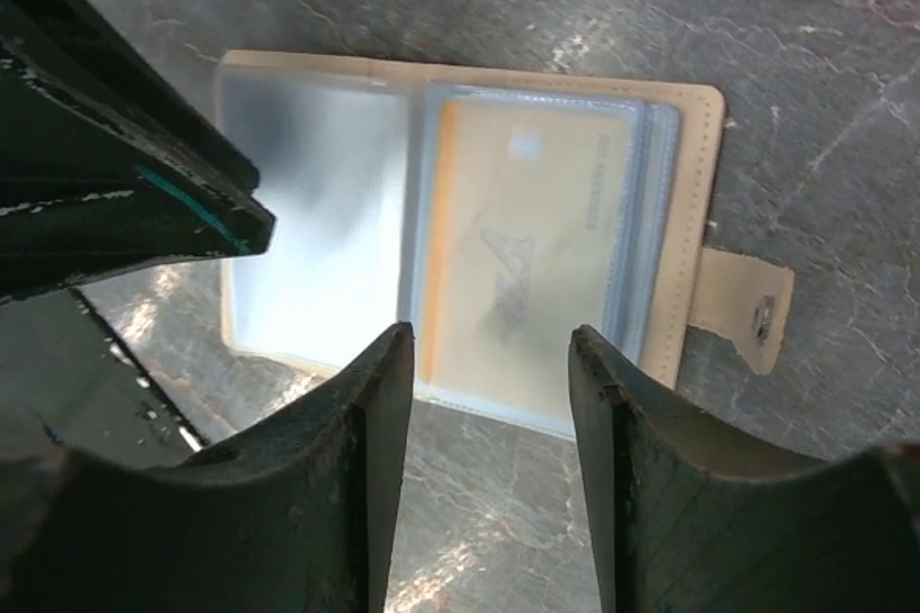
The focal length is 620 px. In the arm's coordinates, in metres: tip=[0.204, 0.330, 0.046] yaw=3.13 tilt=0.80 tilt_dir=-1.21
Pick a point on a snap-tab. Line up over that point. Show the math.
Snap-tab: at (748, 304)
Where the gripper would land: (522, 314)
Offset right in the picture ≈ 0.060 m
Offset up in the picture ≈ 0.006 m
Picture right, in the arm's axes = (cos(yaw), sin(yaw)) = (cos(3.13), sin(3.13)) = (-1.000, 0.012)
Picture up, in the arm's axes = (-sin(yaw), cos(yaw)) = (-0.012, -1.000)
Move = offset right × picture right + offset up × picture up = 0.060 × (-1.000, 0.012) + 0.006 × (-0.012, -1.000) = (-0.060, -0.005) m
Goal = tip + move = (0.204, 0.330) + (-0.060, -0.005) = (0.144, 0.325) m
Length of the move = √((-0.060)² + (-0.005)²) = 0.060 m
Lined up before the move (within 0.02 m)? 0.060 ≥ 0.02, so no
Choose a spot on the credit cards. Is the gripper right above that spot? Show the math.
Credit cards: at (532, 233)
Where the gripper would land: (522, 314)
Offset right in the picture ≈ 0.003 m
Offset up in the picture ≈ 0.023 m
Picture right, in the arm's axes = (cos(yaw), sin(yaw)) = (cos(3.13), sin(3.13)) = (-1.000, 0.012)
Picture up, in the arm's axes = (-sin(yaw), cos(yaw)) = (-0.012, -1.000)
Move = offset right × picture right + offset up × picture up = 0.003 × (-1.000, 0.012) + 0.023 × (-0.012, -1.000) = (-0.003, -0.023) m
Goal = tip + move = (0.204, 0.330) + (-0.003, -0.023) = (0.201, 0.307) m
Length of the move = √((-0.003)² + (-0.023)²) = 0.023 m
Lined up (within 0.02 m)? 0.023 ≥ 0.02, so no
